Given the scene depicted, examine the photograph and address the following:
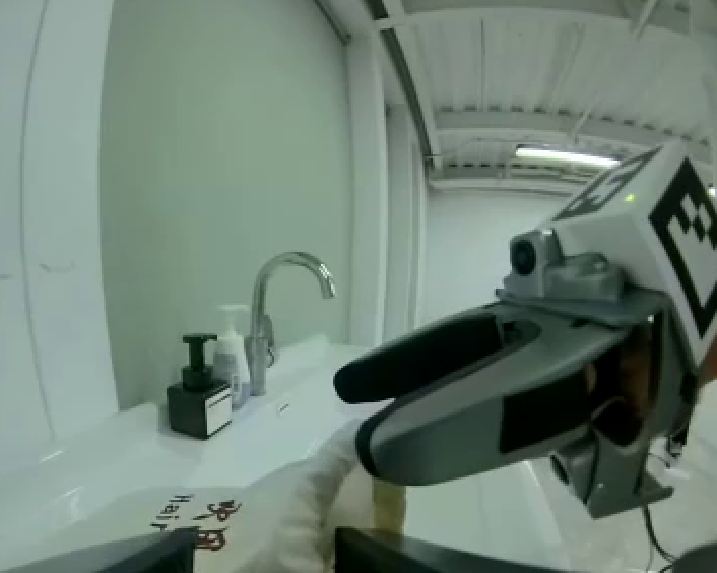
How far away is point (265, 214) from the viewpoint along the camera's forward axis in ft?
3.120

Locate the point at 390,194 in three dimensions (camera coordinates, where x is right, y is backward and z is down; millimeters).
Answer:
(304, -2925, -833)

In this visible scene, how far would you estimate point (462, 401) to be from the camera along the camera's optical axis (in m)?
0.088

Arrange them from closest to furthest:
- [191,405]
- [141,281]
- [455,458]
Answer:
[455,458], [191,405], [141,281]

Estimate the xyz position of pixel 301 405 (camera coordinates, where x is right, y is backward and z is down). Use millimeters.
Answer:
(-104, -557, 229)

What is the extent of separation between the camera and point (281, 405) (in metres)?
0.514

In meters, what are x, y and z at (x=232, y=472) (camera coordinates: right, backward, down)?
(-0.149, -0.308, 0.228)

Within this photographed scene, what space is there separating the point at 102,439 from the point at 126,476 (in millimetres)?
56

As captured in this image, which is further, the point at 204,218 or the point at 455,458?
the point at 204,218

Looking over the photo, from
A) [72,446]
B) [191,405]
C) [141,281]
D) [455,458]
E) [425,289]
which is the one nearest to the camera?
[455,458]

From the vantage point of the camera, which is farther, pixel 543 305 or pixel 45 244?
pixel 45 244

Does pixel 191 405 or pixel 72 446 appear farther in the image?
pixel 191 405

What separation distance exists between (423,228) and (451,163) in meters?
1.430

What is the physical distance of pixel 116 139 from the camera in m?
0.448

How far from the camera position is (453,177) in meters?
4.673

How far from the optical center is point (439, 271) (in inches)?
186.03

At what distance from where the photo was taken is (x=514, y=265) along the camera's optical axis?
16.5 cm

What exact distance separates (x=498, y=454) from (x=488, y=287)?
4.886 metres

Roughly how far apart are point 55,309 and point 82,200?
13.6cm

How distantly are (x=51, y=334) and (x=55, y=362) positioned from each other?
0.033 m

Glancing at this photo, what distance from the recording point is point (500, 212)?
4.626 metres

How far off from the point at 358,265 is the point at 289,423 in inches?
58.55

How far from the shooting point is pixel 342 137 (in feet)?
5.821
